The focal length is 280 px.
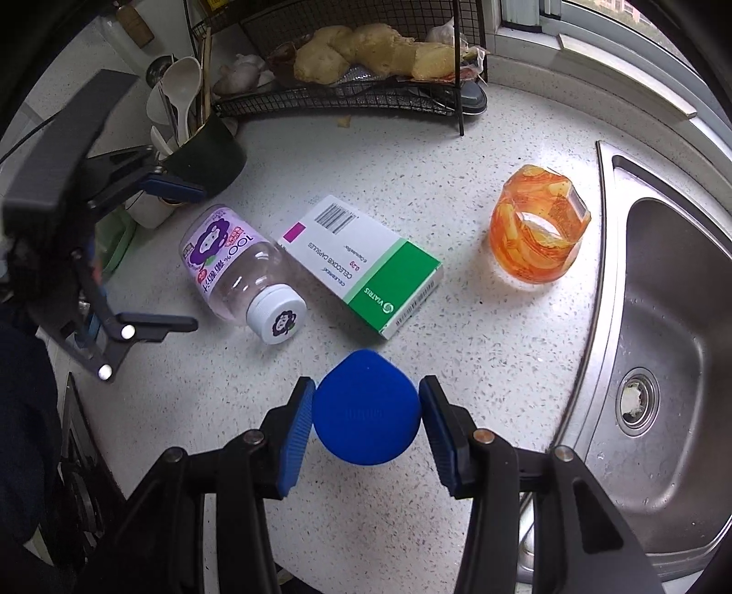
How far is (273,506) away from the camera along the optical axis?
6.54 inches

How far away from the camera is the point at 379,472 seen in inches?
6.30

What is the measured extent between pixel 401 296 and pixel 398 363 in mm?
46

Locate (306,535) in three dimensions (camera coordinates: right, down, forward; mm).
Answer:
(-46, 168, 154)

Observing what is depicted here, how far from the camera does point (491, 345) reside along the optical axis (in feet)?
0.553

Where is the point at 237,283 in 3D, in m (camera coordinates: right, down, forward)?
(-0.092, -0.020, 0.180)

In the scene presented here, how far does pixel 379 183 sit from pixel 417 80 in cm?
11.7

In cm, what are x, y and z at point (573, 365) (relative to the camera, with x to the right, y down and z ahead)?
(14.0, 3.6, 14.9)

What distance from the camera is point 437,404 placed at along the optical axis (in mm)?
92

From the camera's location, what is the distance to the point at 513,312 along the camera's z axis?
0.171 metres

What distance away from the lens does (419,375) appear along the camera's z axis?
0.571 feet

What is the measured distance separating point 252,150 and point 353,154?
0.528ft

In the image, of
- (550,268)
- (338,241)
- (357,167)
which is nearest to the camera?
(550,268)

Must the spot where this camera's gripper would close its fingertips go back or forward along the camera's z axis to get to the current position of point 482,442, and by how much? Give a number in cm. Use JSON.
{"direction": "back", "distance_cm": 5.9}

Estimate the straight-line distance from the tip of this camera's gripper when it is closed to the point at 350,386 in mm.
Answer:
24

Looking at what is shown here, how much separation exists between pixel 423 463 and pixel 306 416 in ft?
0.326

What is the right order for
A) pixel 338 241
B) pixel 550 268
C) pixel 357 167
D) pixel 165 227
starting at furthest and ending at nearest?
pixel 165 227 > pixel 357 167 > pixel 338 241 > pixel 550 268

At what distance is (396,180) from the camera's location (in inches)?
8.93

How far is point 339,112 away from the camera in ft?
0.938

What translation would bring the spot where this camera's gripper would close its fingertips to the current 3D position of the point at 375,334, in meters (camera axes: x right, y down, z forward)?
(0.004, -0.021, 0.060)

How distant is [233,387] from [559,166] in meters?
0.362

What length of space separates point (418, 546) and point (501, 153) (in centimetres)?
33.5

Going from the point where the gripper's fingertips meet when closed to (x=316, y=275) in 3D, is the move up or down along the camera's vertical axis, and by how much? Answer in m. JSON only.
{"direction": "up", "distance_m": 0.061}

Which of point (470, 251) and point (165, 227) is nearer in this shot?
point (470, 251)

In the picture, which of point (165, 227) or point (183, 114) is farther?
point (165, 227)

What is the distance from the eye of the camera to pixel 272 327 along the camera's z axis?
17.1 cm
